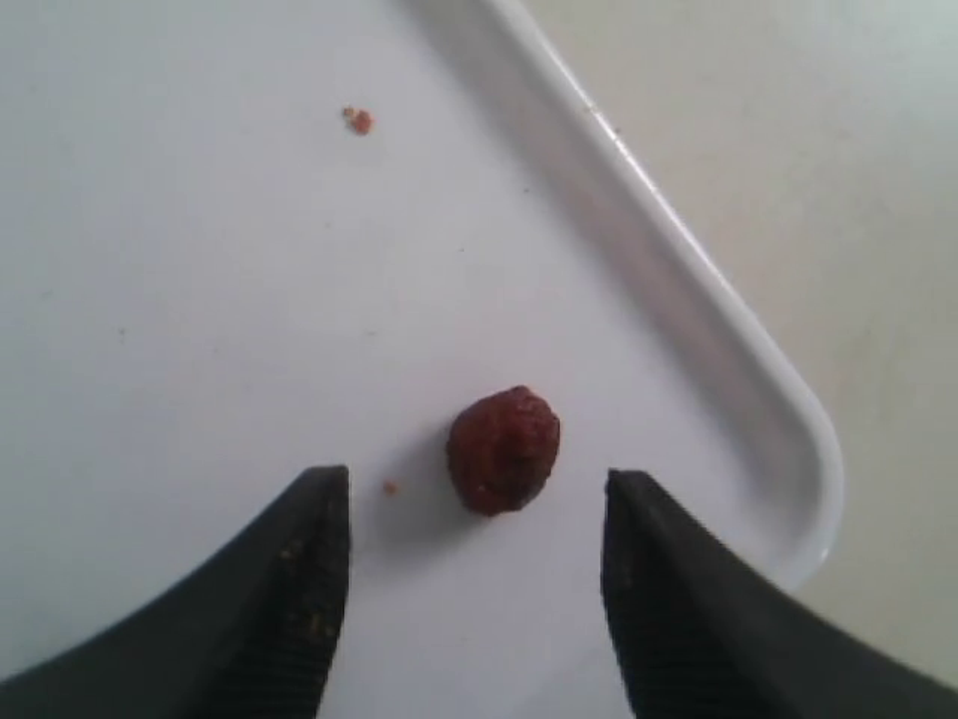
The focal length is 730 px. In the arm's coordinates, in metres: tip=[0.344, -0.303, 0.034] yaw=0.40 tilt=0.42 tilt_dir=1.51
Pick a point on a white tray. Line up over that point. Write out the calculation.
White tray: at (250, 292)
Spot straight below the gripper: (451, 480)
Offset right in the picture ≈ -0.042 m
Offset up in the picture ≈ 0.039 m
Picture right, in the arm's axes = (cos(yaw), sin(yaw)) = (cos(0.40), sin(0.40)) = (0.921, 0.389)
Picture up, in the arm's axes = (-sin(yaw), cos(yaw)) = (-0.389, 0.921)
Move = offset right × picture right + offset up × picture up = -0.042 × (0.921, 0.389) + 0.039 × (-0.389, 0.921) = (-0.054, 0.020) m
Goal = tip + move = (0.344, -0.303) + (-0.054, 0.020) = (0.290, -0.283) m
Length of the move = √((-0.054)² + 0.020²) = 0.058 m
Lined up before moving (within 0.02 m)? 0.058 ≥ 0.02, so no
